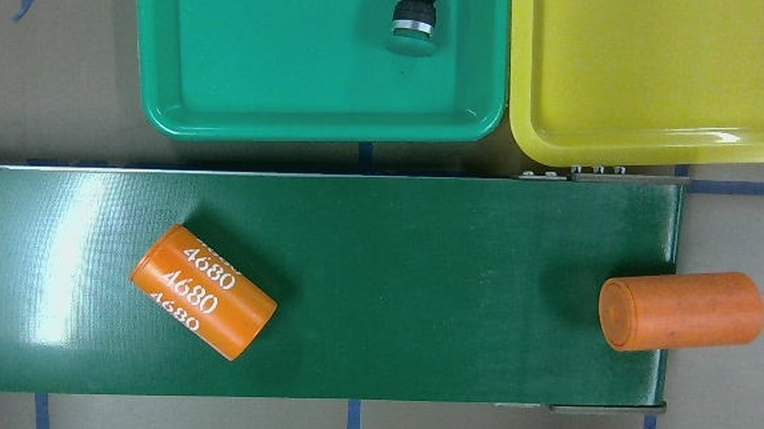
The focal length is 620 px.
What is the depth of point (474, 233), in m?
0.399
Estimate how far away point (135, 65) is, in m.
0.446
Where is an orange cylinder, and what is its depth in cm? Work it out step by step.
Position in the image: (182, 273)
Endpoints: (150, 248), (255, 335)
Apparent size = √((255 − 150)² + (335 − 248)²) = 136 px
Physical size ≈ 8.4 cm
Depth = focal length × physical size ÷ apparent size = 620 × 8.4 ÷ 136 = 38.3 cm
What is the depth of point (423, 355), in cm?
41.1
